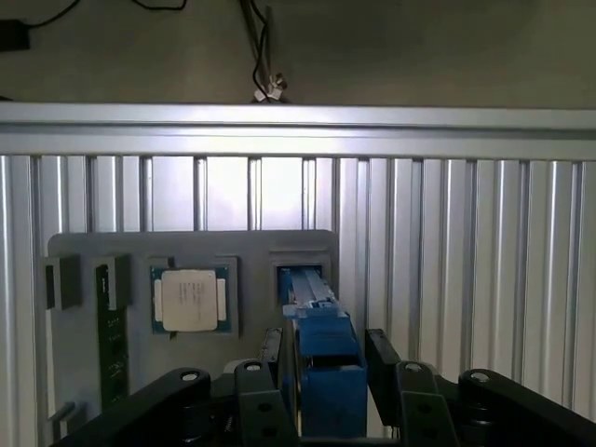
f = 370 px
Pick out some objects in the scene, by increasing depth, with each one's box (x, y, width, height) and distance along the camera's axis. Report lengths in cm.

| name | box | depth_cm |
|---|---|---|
| green RAM module | [95, 264, 34, 148] | 24.1 |
| gray plastic board | [48, 230, 290, 187] | 26.0 |

